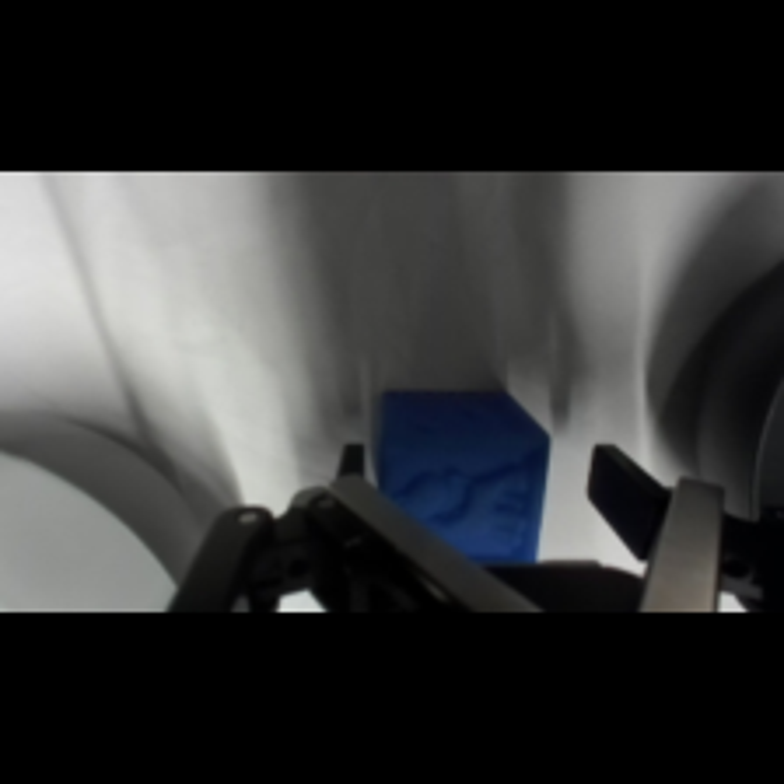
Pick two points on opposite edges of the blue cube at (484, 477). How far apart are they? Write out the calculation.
Actual size: about 5.5 cm
Edge pixels: (379, 477), (544, 477)
Size in the image = 544 - 379 = 165 px
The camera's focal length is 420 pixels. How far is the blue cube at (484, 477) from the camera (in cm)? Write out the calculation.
Distance = focal length * actual size / size in the image = 420 * 5.5 / 165 = 14.0 cm
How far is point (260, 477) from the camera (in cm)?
19.0
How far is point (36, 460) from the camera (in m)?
0.125
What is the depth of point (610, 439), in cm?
18.7
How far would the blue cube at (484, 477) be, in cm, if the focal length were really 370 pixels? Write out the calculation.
Distance = focal length * actual size / size in the image = 370 * 5.5 / 165 = 12.3 cm
